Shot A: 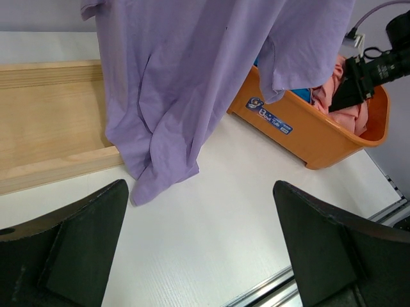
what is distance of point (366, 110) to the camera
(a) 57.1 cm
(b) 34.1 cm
(a)
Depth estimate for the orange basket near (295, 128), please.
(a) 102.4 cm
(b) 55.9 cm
(b)
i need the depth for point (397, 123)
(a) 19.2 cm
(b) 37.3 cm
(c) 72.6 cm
(c)
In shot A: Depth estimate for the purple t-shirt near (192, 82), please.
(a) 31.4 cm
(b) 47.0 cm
(b)
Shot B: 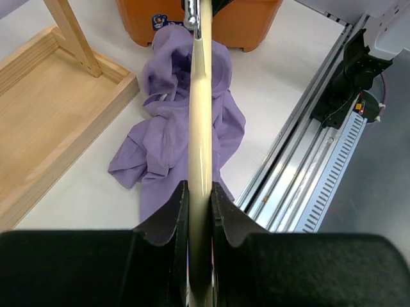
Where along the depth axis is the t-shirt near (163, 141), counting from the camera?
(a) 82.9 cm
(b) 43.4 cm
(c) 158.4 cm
(b)
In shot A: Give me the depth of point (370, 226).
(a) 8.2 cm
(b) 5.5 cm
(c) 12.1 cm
(a)
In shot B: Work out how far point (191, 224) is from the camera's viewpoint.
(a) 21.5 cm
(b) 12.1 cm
(b)
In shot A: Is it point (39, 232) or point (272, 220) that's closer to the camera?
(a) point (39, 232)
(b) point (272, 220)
(a)
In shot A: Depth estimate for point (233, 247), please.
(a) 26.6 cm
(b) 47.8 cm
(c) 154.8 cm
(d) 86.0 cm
(b)
